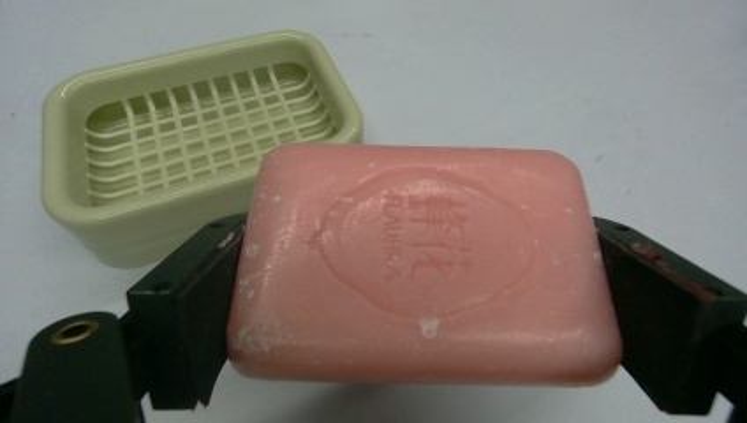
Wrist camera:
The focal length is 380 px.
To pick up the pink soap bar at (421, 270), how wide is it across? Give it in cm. 4.8 cm
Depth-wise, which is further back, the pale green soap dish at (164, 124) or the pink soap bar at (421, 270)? The pale green soap dish
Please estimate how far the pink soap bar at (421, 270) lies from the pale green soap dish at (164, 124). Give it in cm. 15.6 cm
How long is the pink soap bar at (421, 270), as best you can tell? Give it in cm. 7.2 cm
